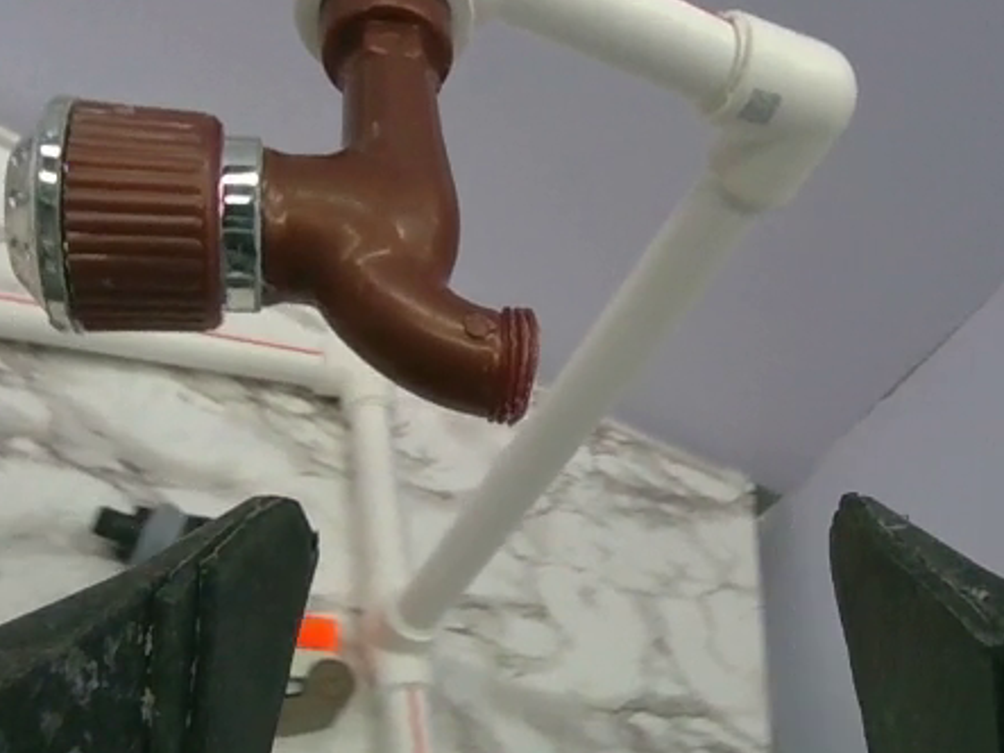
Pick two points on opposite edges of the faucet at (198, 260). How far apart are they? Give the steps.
Actual span ≈ 6.6 cm
Edges: (44, 304), (454, 189)
Span in the image = √((454 − 44)² + (304 − 189)²) = 426 px
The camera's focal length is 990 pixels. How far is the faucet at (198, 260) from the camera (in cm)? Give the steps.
Distance from the camera = focal length × actual span / span in the image = 990 × 6.6 / 426 = 15.3 cm
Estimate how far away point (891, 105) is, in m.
0.597
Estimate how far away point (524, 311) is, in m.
0.164
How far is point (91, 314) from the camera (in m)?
0.150
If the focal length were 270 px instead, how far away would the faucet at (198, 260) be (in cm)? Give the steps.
Distance from the camera = focal length × actual span / span in the image = 270 × 6.6 / 426 = 4.2 cm
